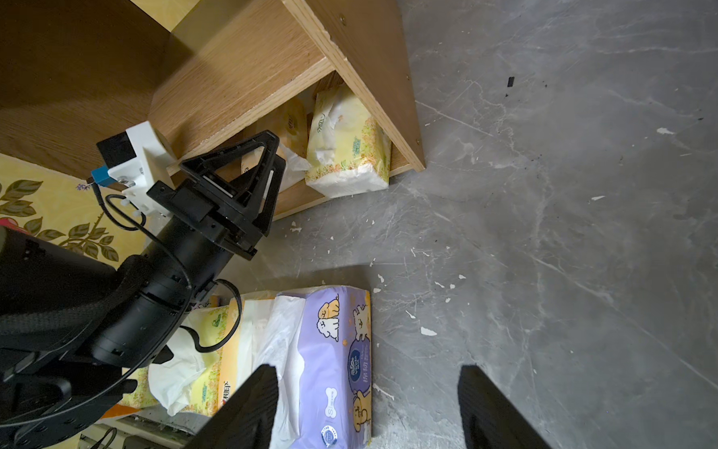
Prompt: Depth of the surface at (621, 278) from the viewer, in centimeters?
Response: 20.7cm from the camera.

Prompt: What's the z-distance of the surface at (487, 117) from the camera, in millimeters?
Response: 296mm from the camera.

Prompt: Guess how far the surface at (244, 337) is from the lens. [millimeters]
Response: 307mm or so.

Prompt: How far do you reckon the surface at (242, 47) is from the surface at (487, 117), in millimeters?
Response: approx 259mm

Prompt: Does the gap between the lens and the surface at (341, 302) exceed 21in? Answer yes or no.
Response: no

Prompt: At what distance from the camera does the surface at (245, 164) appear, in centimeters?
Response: I'd say 27.1cm.

